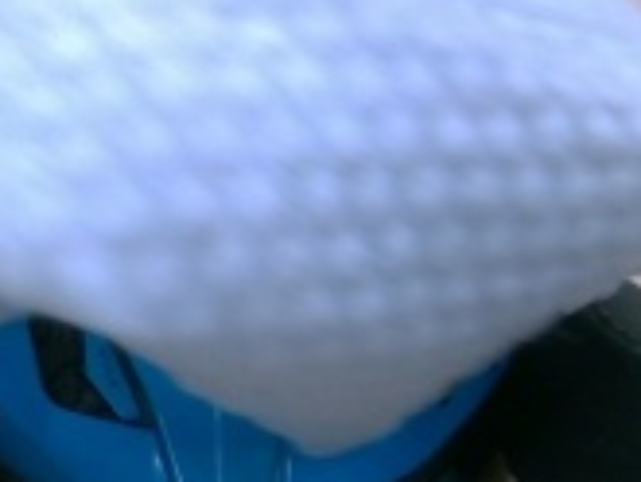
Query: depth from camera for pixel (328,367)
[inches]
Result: about 2.4 inches
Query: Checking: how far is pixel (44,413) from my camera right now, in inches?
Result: about 2.9 inches
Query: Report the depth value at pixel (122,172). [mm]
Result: about 53 millimeters
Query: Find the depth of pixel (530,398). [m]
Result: about 0.087 meters
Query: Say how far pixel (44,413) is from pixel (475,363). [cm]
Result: about 3.7 centimeters
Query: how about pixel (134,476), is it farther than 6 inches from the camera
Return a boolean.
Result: false
